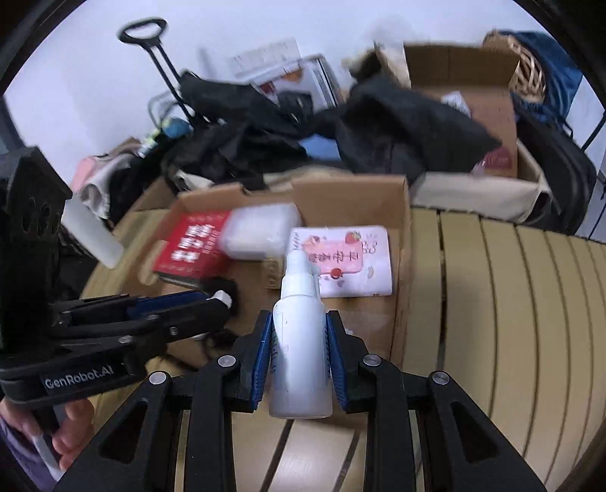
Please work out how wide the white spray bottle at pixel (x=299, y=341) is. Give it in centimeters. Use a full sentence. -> The width of the white spray bottle at pixel (x=299, y=341) is 2.5 cm.
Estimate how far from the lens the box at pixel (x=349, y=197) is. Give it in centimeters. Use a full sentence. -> The distance from the camera to the box at pixel (x=349, y=197) is 22.8 cm.
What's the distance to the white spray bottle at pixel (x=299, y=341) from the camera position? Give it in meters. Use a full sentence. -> Looking through the camera, the white spray bottle at pixel (x=299, y=341) is about 0.099 m away.
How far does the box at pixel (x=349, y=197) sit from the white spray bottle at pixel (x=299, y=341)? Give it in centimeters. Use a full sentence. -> Going straight from the white spray bottle at pixel (x=299, y=341) to the box at pixel (x=349, y=197) covers 17.0 cm.
